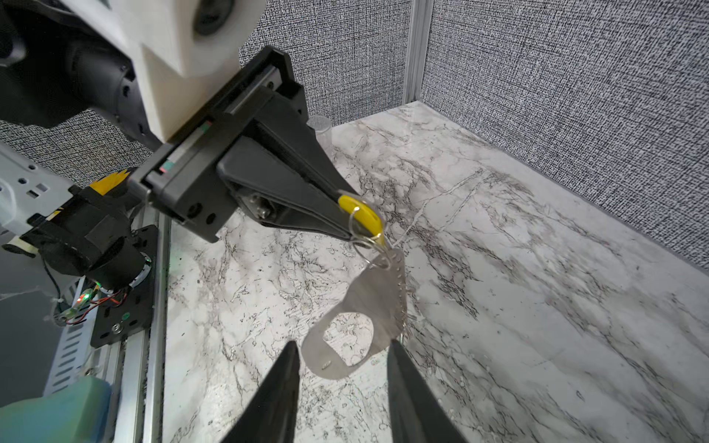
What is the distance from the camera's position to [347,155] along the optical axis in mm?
596

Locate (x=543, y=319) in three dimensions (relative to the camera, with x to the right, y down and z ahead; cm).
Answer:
(25.6, 12.9, 31.8)

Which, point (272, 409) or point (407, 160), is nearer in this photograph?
point (272, 409)

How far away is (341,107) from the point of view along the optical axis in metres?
0.75

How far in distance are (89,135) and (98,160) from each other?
5.5cm

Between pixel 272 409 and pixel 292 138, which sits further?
pixel 292 138

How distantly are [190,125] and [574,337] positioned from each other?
0.44 m

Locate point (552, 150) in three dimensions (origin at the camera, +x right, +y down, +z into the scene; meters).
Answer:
(0.426, -0.118, 0.504)

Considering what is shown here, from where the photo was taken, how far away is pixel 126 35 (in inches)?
2.59

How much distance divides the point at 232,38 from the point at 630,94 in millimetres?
587

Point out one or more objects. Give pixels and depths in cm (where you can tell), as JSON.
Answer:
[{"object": "flat grey D-shaped metal keyring", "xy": [377, 292]}, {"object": "marble tabletop", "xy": [499, 268], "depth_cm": 36.9}]

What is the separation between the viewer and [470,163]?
1.775 feet

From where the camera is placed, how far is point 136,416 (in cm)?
28.0

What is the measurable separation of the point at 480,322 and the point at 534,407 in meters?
0.09

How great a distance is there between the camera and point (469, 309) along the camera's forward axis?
333 mm

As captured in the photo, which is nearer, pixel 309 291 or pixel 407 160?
pixel 309 291

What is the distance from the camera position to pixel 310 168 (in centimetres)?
12.2

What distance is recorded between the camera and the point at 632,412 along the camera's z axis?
0.831 feet
